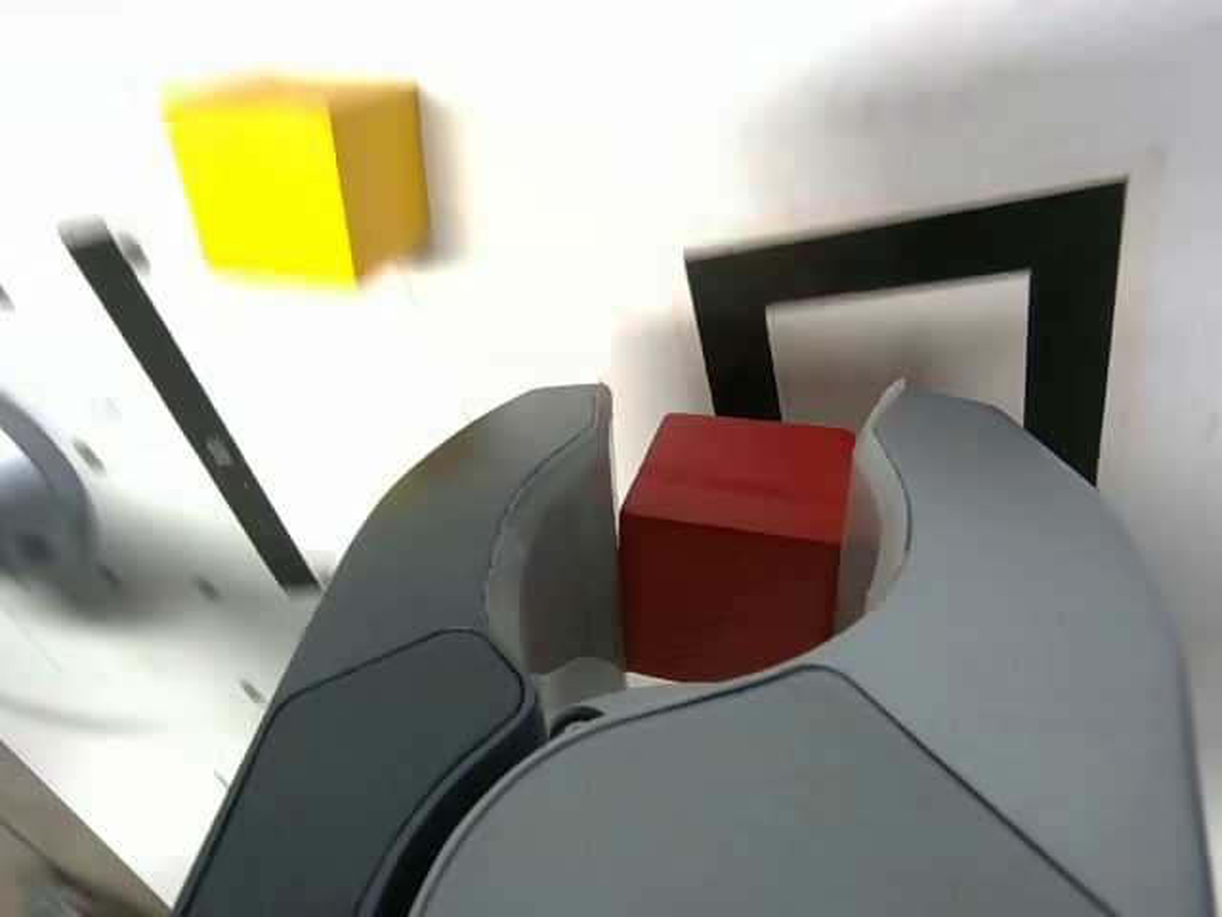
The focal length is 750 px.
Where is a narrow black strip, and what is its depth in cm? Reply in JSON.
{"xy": [96, 253], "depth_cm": 23.1}
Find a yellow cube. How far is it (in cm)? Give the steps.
Position in the image: (302, 172)
Endpoints: (186, 191), (422, 170)
Size in pixels = sqrt((422 - 186)^2 + (191 - 170)^2) = 237 px
Actual size: about 5.4 cm
Depth = focal length * actual size / size in pixels = 750 * 5.4 / 237 = 17.1 cm
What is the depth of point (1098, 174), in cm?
15.9
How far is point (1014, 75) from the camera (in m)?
0.153
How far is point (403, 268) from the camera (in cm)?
20.9
